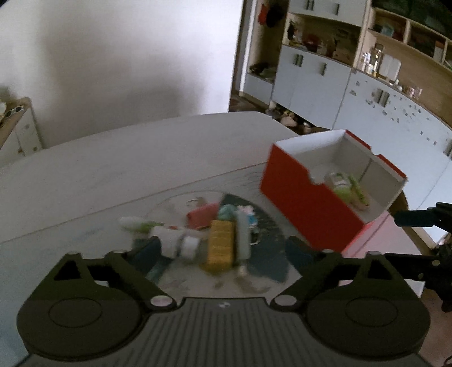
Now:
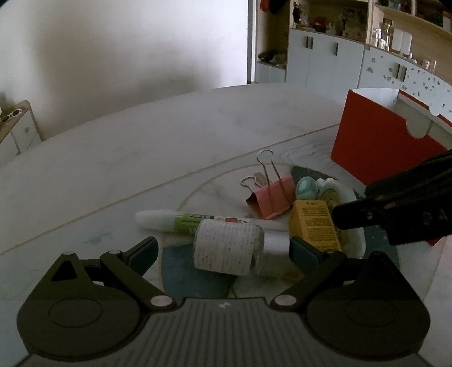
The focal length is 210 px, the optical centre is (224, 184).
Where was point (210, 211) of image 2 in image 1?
[163, 220]
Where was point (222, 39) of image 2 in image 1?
[210, 56]
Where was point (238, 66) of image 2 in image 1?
[223, 82]
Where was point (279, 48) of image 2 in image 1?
[271, 60]
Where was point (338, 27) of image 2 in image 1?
[330, 47]
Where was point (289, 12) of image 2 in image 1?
[283, 28]
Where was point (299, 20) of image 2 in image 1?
[293, 37]
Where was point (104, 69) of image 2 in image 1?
[100, 76]
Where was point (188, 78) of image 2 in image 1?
[174, 90]
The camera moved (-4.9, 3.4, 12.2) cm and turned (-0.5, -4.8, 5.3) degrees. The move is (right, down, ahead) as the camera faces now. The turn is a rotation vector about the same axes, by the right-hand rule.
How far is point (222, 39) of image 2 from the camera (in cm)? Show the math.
Match in image 1: (210, 56)
Lens distortion: too large to triangulate
Depth by eye ~ 95.1 cm
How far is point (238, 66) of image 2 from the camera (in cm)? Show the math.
Match in image 1: (223, 82)
Lens distortion: too large to triangulate
Depth by eye ~ 111.4 cm
